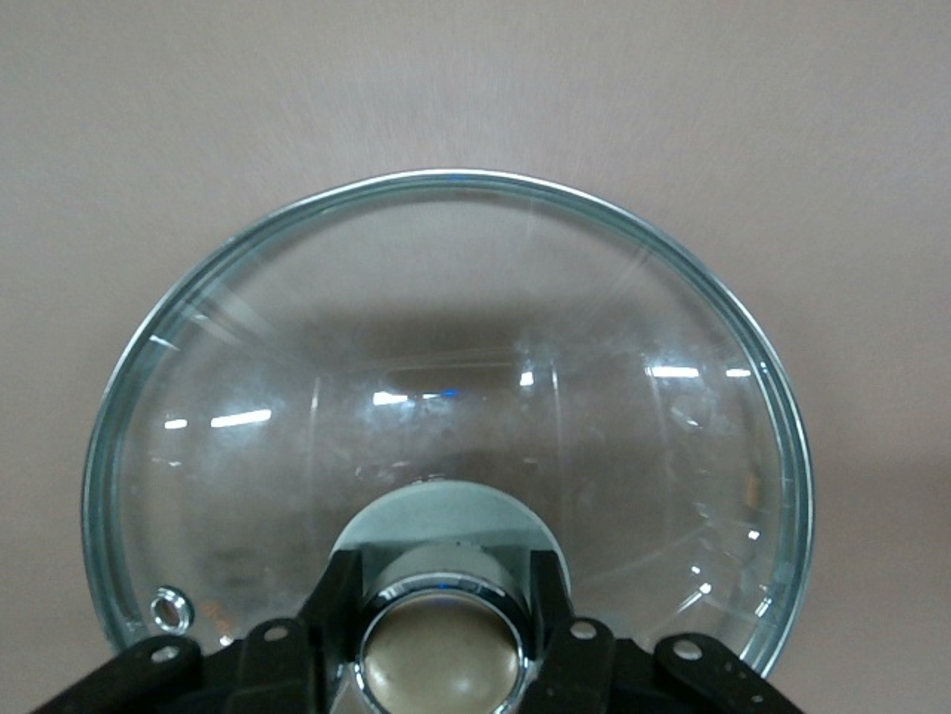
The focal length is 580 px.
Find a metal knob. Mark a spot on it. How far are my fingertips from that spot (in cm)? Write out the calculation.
Where the fingertips would meet: at (444, 581), depth ≈ 16.4 cm
Metal knob: at (442, 653), depth ≈ 13.4 cm
Ahead = object depth - fingertip depth = 13.4 - 16.4 = -3.0 cm
Right of the fingertips ≈ 0.1 cm
Down from the fingertips ≈ 0.5 cm
Distance = sqrt(ahead^2 + right^2 + down^2) = sqrt((-3.0)^2 + 0.1^2 + 0.5^2) = 3.0 cm
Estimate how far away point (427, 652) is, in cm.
13.4
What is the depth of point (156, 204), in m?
0.181
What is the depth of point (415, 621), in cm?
13.3
